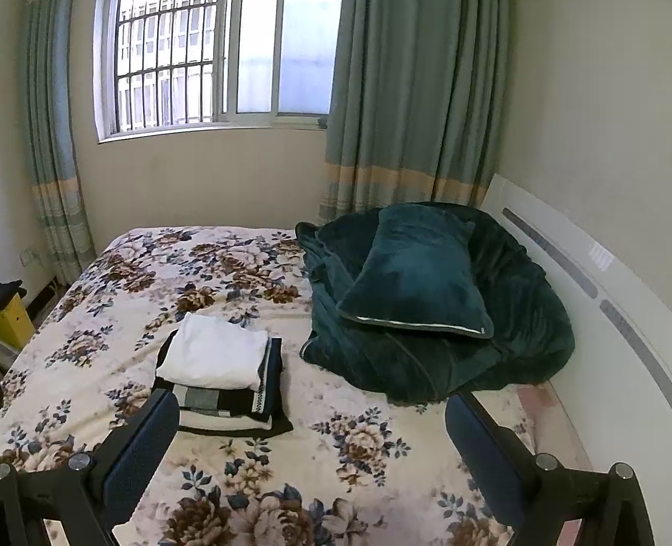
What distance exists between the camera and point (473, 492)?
1.896 ft

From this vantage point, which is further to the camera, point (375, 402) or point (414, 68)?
point (414, 68)

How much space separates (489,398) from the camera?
820 mm

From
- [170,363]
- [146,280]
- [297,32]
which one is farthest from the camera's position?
[297,32]

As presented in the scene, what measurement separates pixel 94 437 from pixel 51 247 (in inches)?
65.05

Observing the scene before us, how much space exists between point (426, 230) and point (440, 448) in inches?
27.40

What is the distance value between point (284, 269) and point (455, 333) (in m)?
0.726

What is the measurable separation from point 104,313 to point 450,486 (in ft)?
3.891

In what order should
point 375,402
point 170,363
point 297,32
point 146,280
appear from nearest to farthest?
1. point 170,363
2. point 375,402
3. point 146,280
4. point 297,32

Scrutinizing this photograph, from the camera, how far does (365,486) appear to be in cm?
59.3

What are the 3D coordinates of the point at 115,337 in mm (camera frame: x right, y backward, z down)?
(-695, -836, 198)

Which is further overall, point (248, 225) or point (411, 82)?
point (248, 225)

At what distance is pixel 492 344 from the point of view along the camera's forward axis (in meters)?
0.788

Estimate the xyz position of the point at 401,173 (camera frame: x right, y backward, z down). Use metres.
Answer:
(0.342, -1.584, -0.510)

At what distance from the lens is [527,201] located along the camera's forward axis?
1.208 meters

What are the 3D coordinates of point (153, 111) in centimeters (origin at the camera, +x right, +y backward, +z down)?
(-109.4, -158.4, -102.2)

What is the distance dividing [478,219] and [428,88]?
2.297 feet

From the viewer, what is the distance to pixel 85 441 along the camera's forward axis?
1.722 feet

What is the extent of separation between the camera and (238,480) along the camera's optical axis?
0.566 m

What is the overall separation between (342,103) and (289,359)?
3.877 feet

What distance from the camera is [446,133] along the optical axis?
4.767 ft

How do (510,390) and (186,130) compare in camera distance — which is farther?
(186,130)

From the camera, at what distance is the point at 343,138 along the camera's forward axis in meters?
1.465
